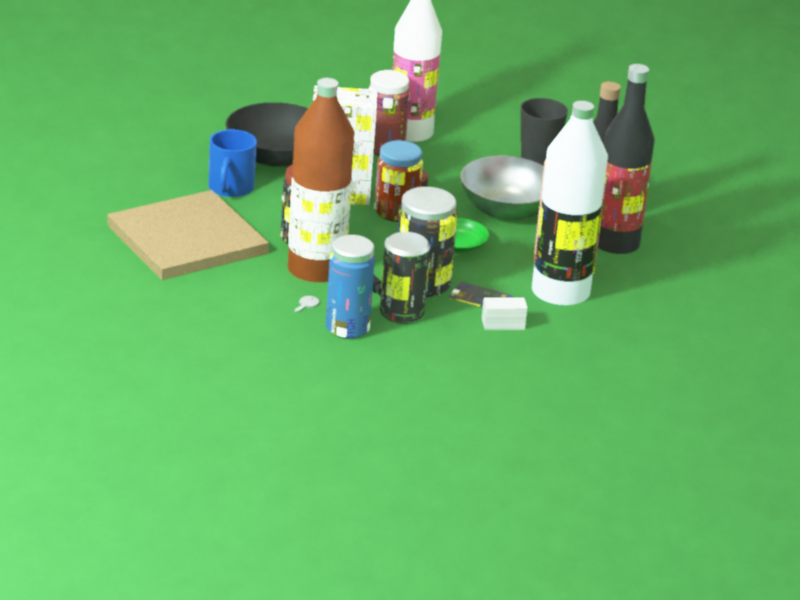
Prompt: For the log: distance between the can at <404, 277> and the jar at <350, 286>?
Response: About 9 centimeters apart.

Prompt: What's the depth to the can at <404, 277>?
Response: Its depth is about 359 centimeters.

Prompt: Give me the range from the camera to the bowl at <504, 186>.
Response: I'd say 399 centimeters.

